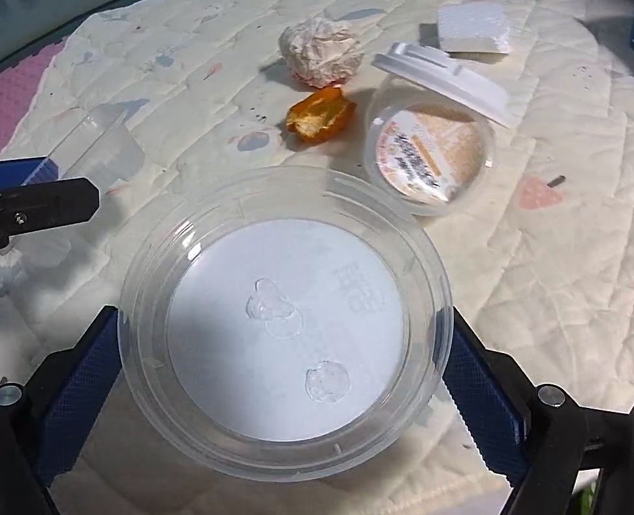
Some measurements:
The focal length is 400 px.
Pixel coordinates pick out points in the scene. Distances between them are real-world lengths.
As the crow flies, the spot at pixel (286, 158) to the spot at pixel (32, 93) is 44.6 centimeters.
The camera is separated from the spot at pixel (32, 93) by 43.0 centimeters.
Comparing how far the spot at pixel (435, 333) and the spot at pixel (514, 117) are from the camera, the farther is the spot at pixel (514, 117).
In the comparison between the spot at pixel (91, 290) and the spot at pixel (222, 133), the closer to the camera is the spot at pixel (91, 290).
